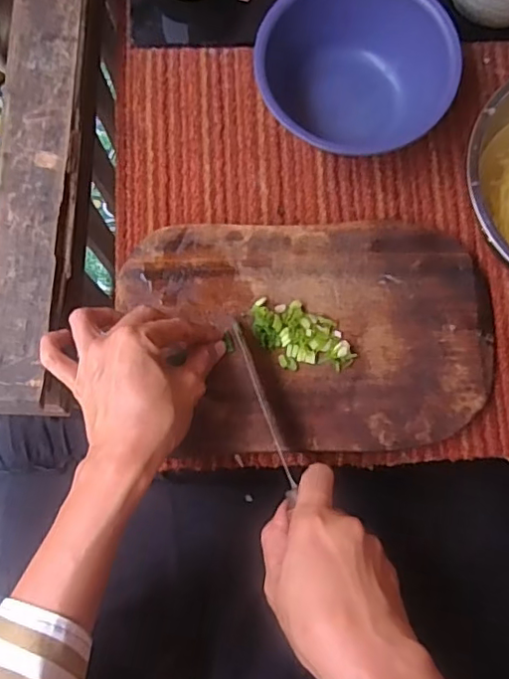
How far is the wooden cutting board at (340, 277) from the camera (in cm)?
44.7
